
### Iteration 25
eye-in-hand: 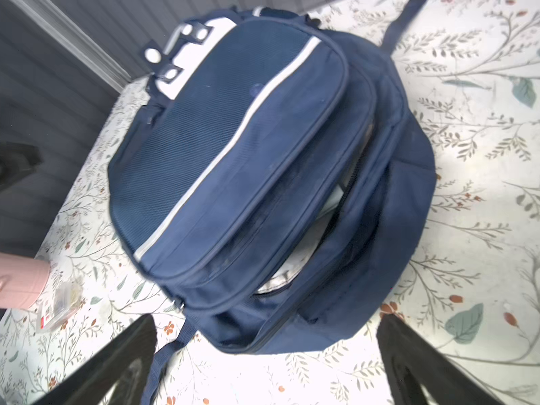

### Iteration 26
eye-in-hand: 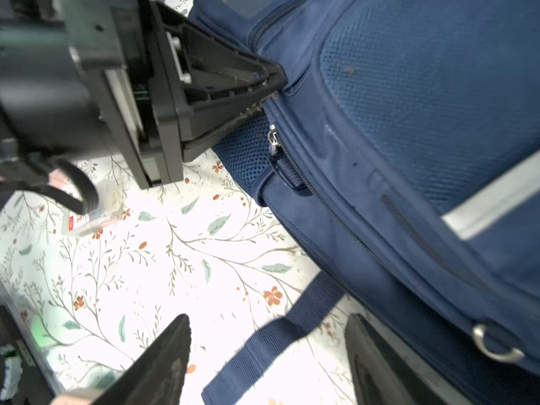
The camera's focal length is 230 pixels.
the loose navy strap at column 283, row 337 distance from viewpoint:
18.1 centimetres
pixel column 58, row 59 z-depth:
8.4 centimetres
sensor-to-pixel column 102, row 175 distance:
32.9 centimetres
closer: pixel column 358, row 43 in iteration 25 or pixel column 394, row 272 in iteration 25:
pixel column 394, row 272 in iteration 25
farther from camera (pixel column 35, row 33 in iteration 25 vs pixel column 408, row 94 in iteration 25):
pixel column 35, row 33 in iteration 25
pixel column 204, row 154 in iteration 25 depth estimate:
19.5 centimetres
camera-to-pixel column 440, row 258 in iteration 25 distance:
19.6 centimetres
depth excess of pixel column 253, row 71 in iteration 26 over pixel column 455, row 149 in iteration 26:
6.5 centimetres
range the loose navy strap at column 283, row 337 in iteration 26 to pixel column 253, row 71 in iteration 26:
18.1 centimetres
